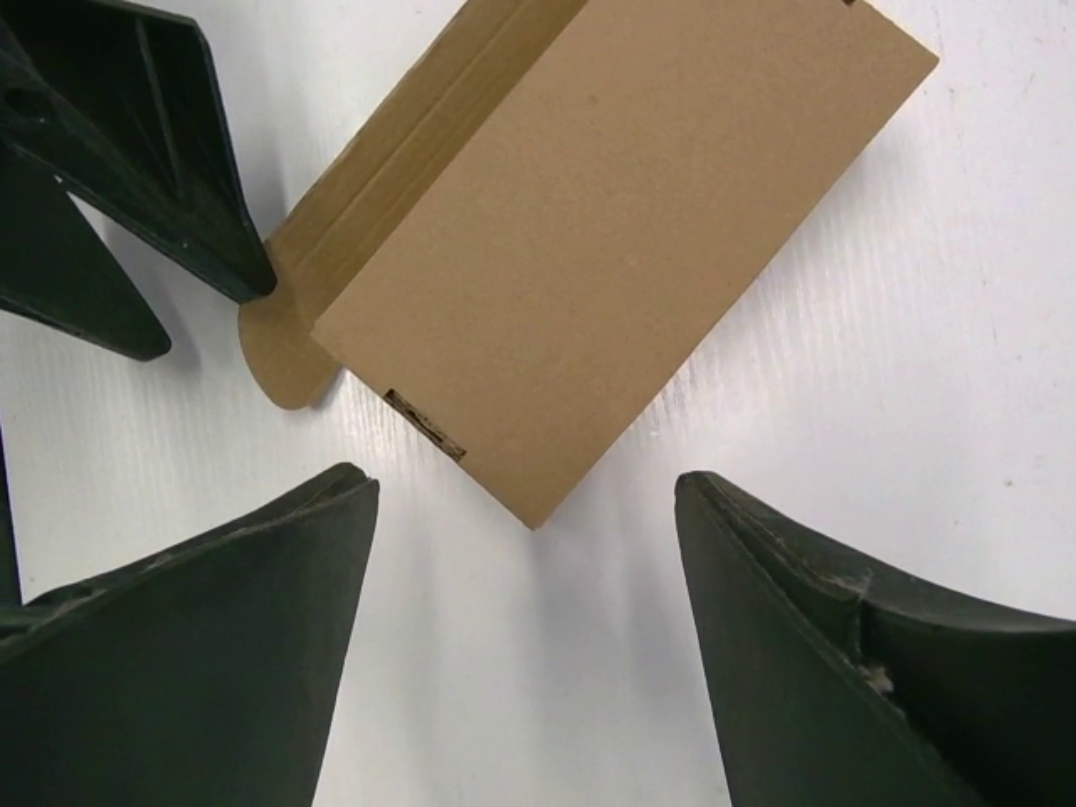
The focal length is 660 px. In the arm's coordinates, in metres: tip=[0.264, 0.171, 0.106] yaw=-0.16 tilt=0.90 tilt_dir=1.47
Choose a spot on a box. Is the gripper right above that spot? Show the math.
Box: pixel (584, 172)
Where the gripper would land: (531, 467)
Offset right in the picture ≈ 0.015 m
Offset up in the picture ≈ 0.087 m
Picture right, in the arm's axes = (cos(yaw), sin(yaw)) = (cos(-0.16), sin(-0.16)) = (0.987, -0.159)
Picture up, in the arm's axes = (-sin(yaw), cos(yaw)) = (0.159, 0.987)
Move = offset right × picture right + offset up × picture up = 0.015 × (0.987, -0.159) + 0.087 × (0.159, 0.987) = (0.029, 0.083) m
Target = tip + move = (0.264, 0.171) + (0.029, 0.083) = (0.293, 0.254) m
Distance to move = √(0.029² + 0.083²) = 0.088 m
Lined up (within 0.02 m)? 0.088 ≥ 0.02, so no
